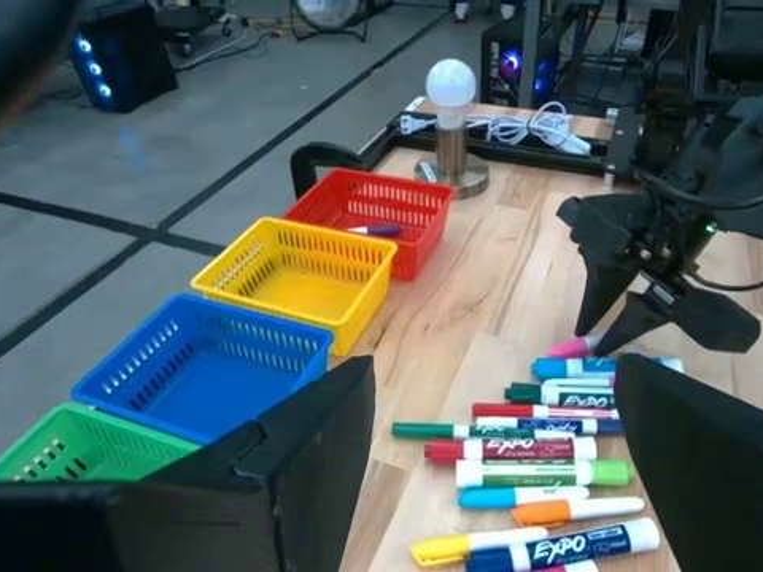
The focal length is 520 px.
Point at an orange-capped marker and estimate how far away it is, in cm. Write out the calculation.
Location: (550, 514)
Edges: (514, 516), (642, 508)
Size in pixels = √((642 − 514)² + (516 − 508)²) = 128 px
Physical size ≈ 8.6 cm
Distance from the camera = focal length × physical size / size in pixels = 520 × 8.6 / 128 = 34.9 cm
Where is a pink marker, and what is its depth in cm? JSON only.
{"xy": [574, 348], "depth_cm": 44.2}
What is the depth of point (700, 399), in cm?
8.2
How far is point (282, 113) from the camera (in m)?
2.966
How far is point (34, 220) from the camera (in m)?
2.169
